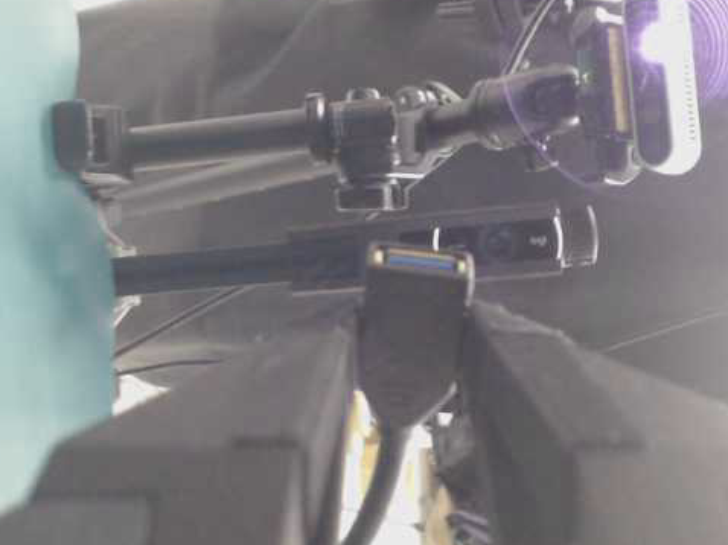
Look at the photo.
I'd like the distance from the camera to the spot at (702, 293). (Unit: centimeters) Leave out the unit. 78.4
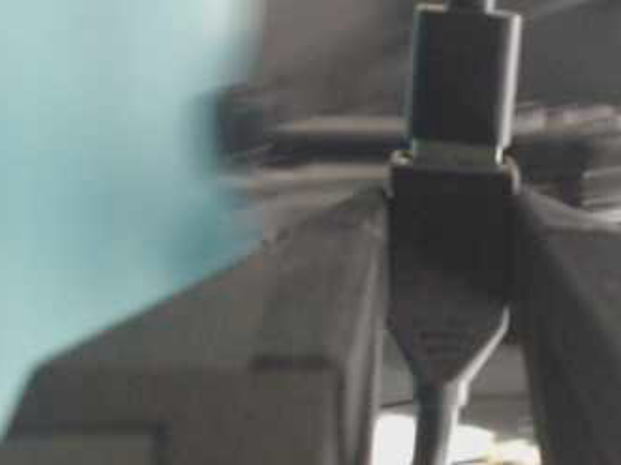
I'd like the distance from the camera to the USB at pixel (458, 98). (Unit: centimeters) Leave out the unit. 15.8
